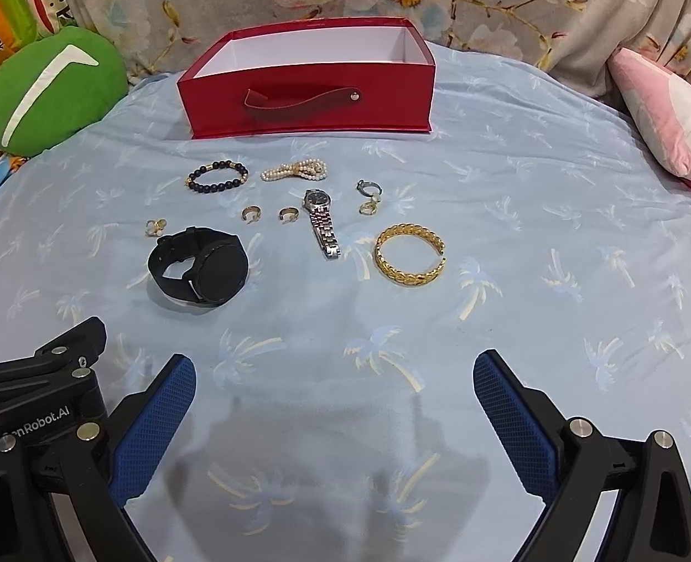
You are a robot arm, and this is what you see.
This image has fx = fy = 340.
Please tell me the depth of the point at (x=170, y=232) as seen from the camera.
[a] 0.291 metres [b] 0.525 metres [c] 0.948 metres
[a] 0.291 metres
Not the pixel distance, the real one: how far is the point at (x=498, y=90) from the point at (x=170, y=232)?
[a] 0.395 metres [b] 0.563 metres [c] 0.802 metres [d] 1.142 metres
[b] 0.563 metres
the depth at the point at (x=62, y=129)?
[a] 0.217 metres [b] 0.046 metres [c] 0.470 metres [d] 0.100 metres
[c] 0.470 metres
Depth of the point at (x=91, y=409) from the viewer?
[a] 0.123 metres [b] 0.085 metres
[b] 0.085 metres
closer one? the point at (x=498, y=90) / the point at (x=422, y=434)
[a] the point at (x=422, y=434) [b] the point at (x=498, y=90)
[a] the point at (x=422, y=434)
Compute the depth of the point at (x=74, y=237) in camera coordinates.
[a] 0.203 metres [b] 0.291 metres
[b] 0.291 metres
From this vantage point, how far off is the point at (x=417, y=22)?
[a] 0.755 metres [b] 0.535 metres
[b] 0.535 metres
